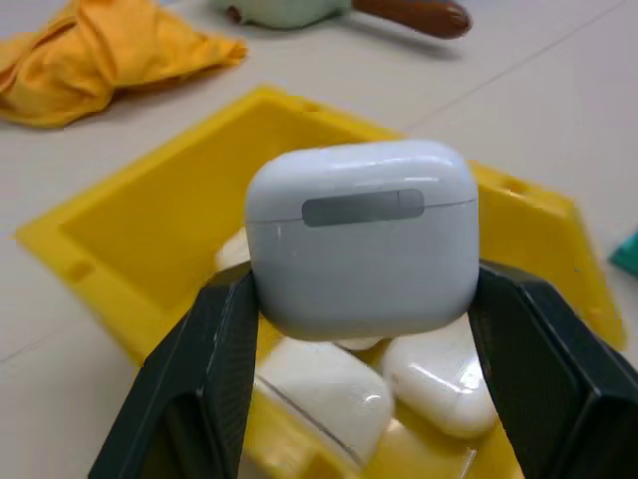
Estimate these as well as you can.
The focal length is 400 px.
how far point (125, 195) from point (425, 320)
A: 301 mm
B: 191 mm
C: 121 mm
Answer: C
how far point (220, 49) from point (245, 44)
A: 16 mm
B: 34 mm
C: 71 mm
Answer: C
how far point (262, 423) from point (111, 323)
A: 99 mm
B: 57 mm
Answer: B
